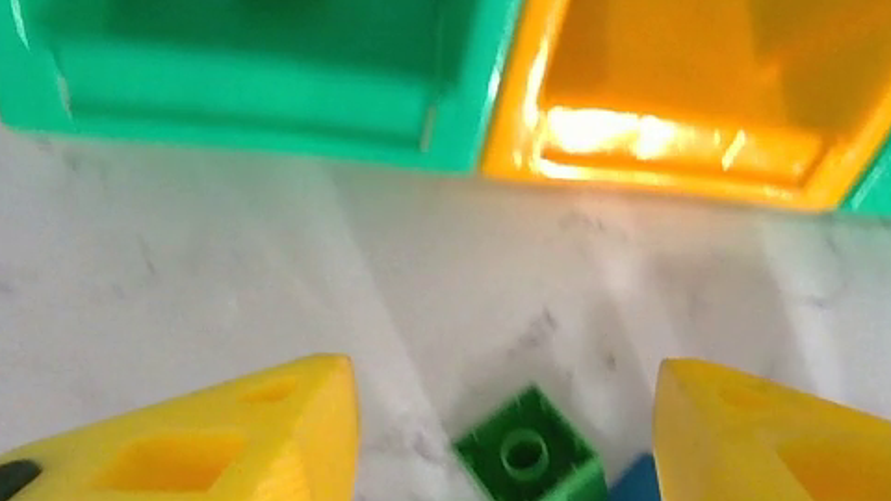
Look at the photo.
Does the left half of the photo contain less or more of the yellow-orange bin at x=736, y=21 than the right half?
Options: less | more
less

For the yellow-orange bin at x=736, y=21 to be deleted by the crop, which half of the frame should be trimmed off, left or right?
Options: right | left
right

